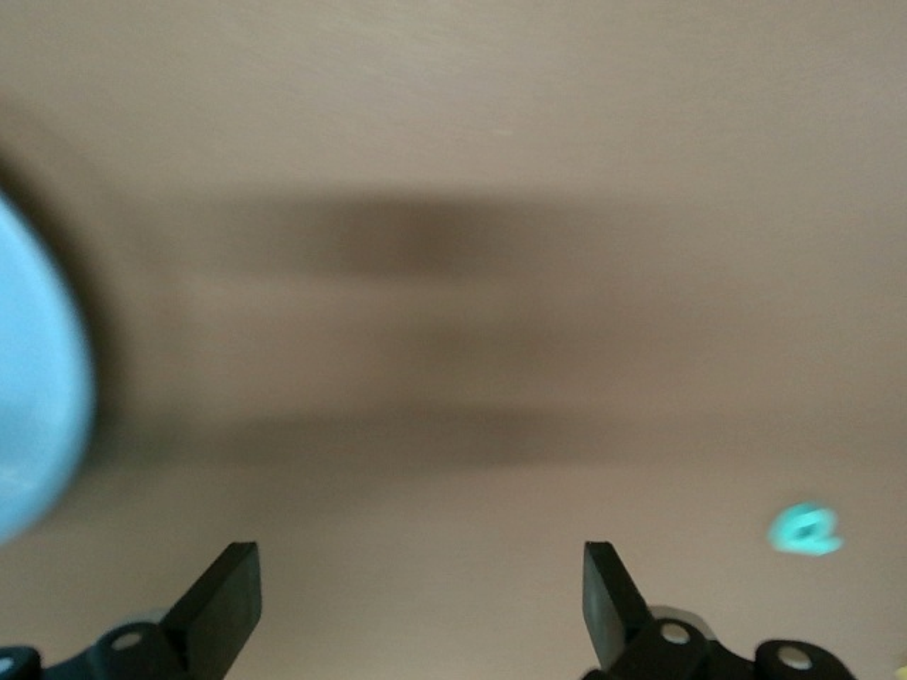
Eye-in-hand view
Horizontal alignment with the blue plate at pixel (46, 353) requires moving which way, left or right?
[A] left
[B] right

A

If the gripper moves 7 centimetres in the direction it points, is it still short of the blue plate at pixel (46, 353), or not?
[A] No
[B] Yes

A

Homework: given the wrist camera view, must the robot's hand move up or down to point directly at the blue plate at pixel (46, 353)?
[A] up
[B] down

A

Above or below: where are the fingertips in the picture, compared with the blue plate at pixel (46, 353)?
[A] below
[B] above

A

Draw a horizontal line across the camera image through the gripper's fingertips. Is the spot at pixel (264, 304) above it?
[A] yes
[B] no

A

